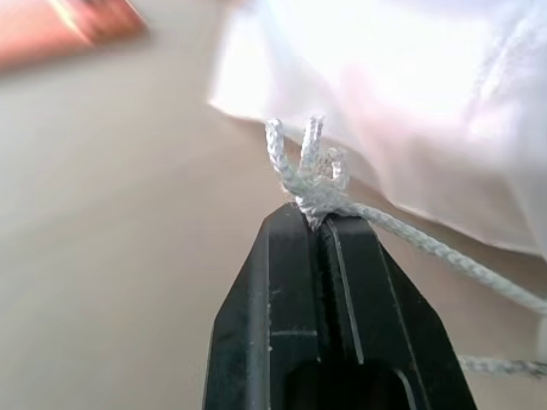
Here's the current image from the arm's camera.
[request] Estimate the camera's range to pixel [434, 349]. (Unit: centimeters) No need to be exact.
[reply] Depth: 6 cm.
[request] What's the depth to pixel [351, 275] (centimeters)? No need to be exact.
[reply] Around 7 cm.
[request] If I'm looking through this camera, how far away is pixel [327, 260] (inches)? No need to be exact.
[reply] Roughly 3 in from the viewpoint.
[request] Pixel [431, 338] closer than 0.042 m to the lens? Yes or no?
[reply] No.
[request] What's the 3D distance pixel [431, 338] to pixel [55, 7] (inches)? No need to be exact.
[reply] They're about 12 in apart.
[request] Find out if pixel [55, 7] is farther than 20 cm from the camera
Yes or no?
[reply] Yes.
